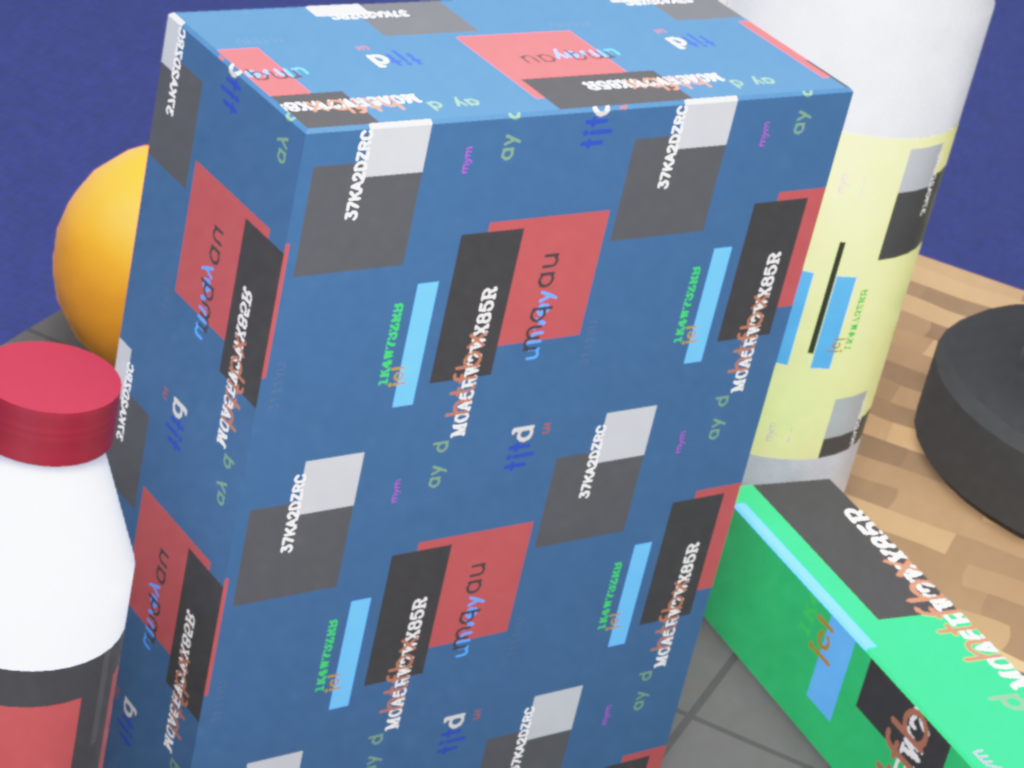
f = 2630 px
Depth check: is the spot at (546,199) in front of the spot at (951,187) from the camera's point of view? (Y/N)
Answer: Y
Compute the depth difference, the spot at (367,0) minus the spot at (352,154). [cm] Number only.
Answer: 268.6
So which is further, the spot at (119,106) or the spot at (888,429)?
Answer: spot at (119,106)
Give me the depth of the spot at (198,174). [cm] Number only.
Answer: 57.5
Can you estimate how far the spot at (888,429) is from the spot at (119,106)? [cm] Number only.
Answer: 197.2
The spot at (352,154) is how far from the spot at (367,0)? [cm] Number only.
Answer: 272.3
